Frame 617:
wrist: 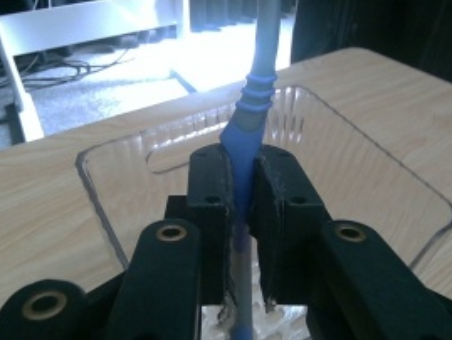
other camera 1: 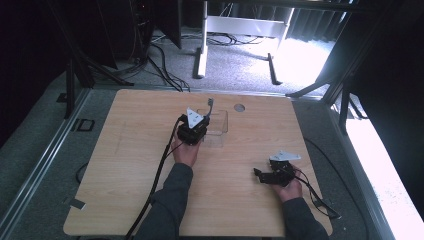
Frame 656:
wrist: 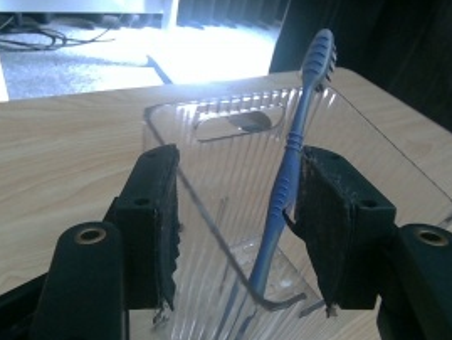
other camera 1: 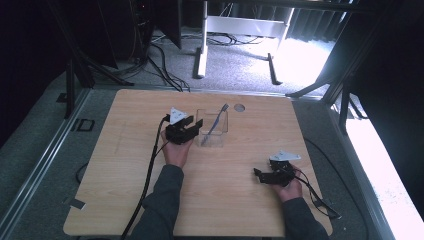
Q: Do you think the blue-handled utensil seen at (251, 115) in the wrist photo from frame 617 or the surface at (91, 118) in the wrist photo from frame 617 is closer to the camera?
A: blue-handled utensil seen at (251, 115) in the wrist photo from frame 617
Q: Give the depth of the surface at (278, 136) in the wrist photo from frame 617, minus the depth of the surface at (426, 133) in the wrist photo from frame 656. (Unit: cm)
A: -26.8
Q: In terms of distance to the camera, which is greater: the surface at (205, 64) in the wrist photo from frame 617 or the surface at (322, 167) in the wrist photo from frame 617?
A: surface at (205, 64) in the wrist photo from frame 617
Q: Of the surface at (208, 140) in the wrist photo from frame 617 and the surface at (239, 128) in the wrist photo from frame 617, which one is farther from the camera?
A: surface at (208, 140) in the wrist photo from frame 617
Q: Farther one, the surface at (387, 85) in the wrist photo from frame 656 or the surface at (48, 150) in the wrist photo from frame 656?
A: surface at (387, 85) in the wrist photo from frame 656
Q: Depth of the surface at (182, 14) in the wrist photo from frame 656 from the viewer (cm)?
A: 230.0
